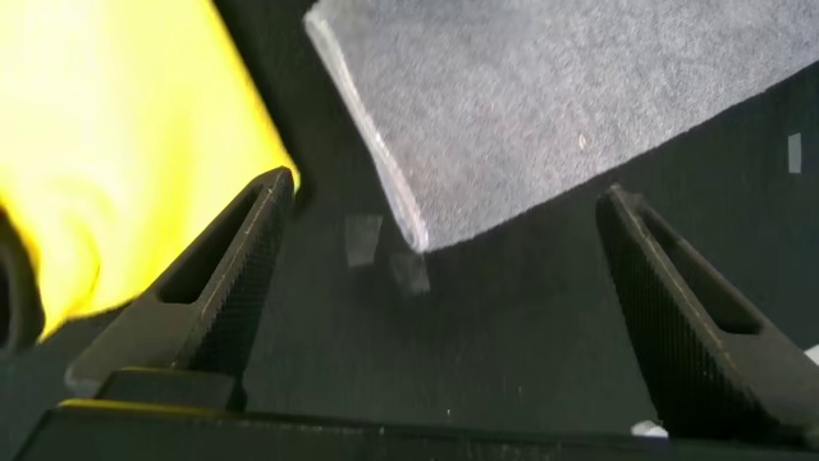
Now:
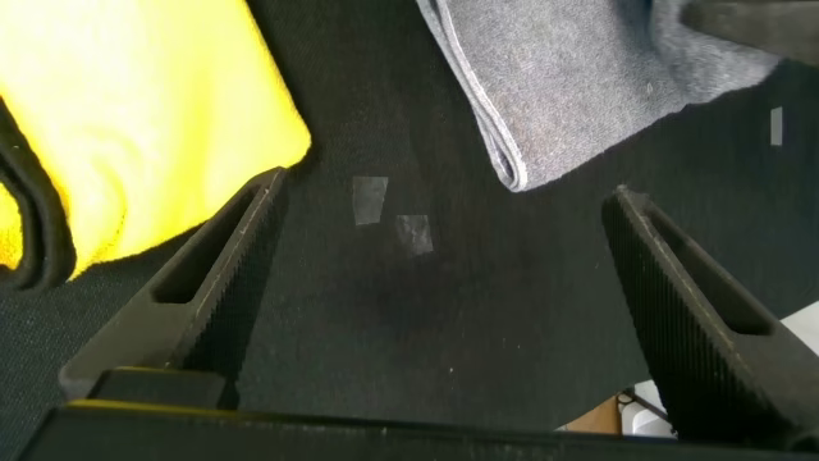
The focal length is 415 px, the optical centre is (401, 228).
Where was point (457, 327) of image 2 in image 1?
[456, 369]
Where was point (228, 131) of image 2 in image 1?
[210, 178]
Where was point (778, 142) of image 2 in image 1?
[797, 170]
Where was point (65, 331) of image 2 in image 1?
[45, 381]
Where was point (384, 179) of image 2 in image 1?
[379, 218]
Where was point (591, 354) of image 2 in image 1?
[599, 394]
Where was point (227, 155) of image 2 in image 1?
[208, 204]
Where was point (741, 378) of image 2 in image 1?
on the gripper
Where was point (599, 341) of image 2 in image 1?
[607, 381]
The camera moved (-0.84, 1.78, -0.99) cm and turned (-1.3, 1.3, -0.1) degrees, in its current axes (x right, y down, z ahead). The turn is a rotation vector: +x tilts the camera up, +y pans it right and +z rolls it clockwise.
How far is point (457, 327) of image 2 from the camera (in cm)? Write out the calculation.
Same point in image 1: (456, 369)
Lens distortion: small
With the camera's turn undone = (456, 369) rotated by (1.3, -1.3, 0.1) degrees = (446, 358)
Shift in y = 358 − 327 = 31 px
Pixels from centre = 358 − 228 = 130 px
Depth = (focal length × move down − pixels from centre × move ahead) / shift = (415 × 1.78 − 130 × (-0.99)) / 31 = (738.7 − (-128.7)) / 31 = 867.4 / 31 = 28.0 cm
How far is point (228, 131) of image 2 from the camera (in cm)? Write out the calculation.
Same point in image 1: (210, 178)
Lens distortion: small
With the camera's turn undone = (210, 178) rotated by (1.3, -1.3, 0.1) degrees = (198, 167)
Shift in y = 167 − 131 = 36 px
Pixels from centre = 167 − 228 = -61 px
Depth = (focal length × move down − pixels from centre × move ahead) / shift = (415 × 1.78 − (-61) × (-0.99)) / 36 = (738.7 − 60.39) / 36 = 678.31 / 36 = 18.8 cm
